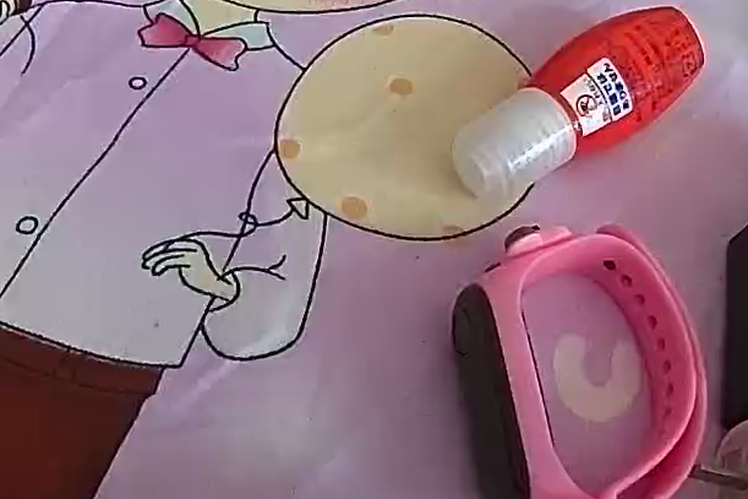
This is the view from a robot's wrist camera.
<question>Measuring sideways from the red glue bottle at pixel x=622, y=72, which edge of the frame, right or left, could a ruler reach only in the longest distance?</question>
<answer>left</answer>
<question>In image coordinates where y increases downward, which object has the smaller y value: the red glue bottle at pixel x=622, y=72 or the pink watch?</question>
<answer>the red glue bottle</answer>
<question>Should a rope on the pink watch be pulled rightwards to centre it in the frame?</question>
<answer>no</answer>
